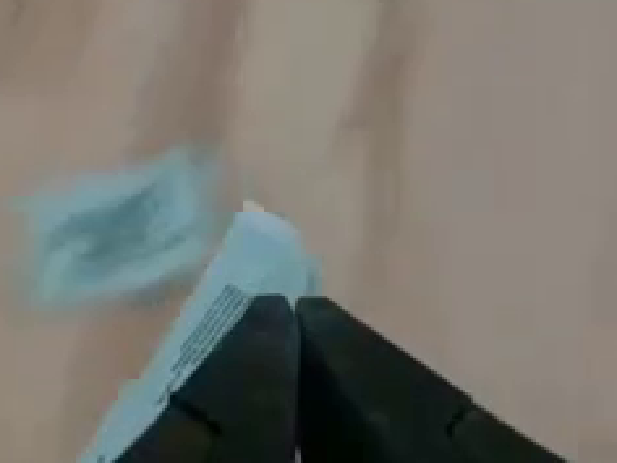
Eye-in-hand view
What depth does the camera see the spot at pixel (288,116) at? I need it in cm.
23.1 cm
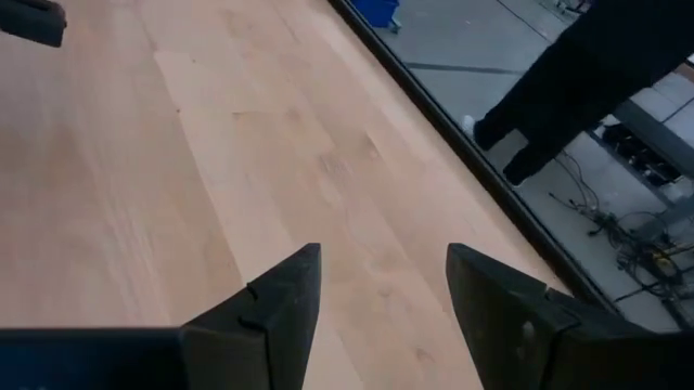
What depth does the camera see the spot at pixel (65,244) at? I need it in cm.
21.5 cm
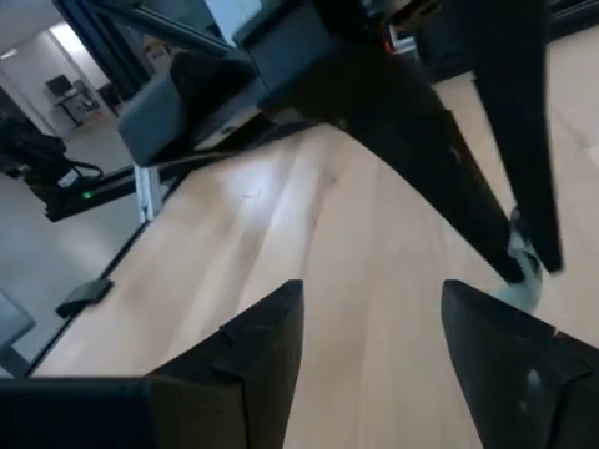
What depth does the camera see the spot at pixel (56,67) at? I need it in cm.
275.5 cm
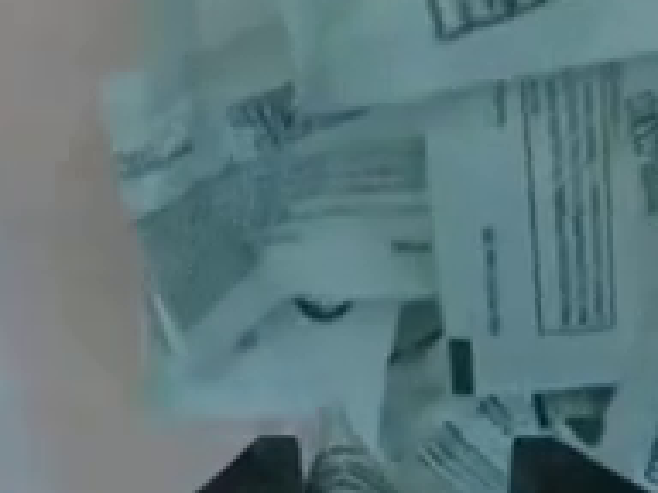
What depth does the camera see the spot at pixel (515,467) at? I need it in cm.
10.4 cm
